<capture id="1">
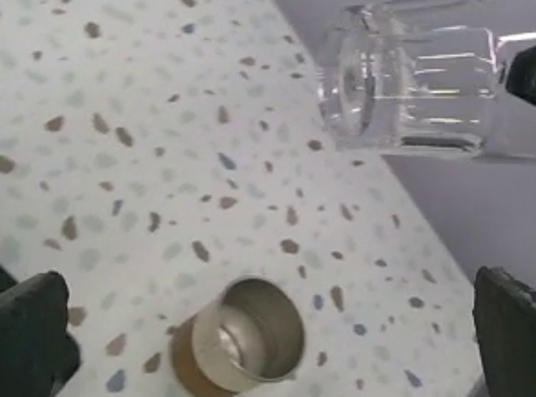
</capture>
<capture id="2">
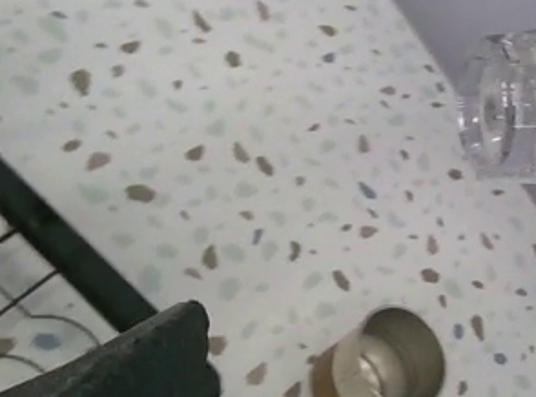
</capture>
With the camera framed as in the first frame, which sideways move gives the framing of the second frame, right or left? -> left
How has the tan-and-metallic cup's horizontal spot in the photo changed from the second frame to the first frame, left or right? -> left
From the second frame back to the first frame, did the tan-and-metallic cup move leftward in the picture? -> yes
